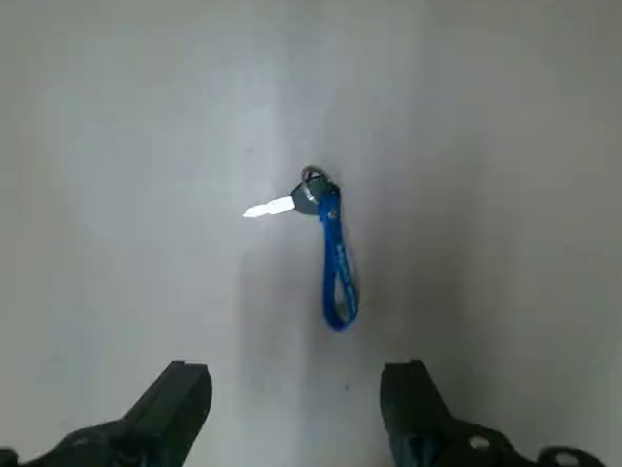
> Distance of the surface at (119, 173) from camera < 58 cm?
Yes.
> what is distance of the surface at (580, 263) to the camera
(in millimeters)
282 mm.
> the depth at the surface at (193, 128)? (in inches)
The camera is 10.9 in from the surface at (193, 128).
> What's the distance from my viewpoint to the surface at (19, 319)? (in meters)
Close to 0.296 m.
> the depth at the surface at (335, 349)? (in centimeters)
About 29.3 cm.
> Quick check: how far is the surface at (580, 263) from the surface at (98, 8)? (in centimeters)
37.2 cm or so.
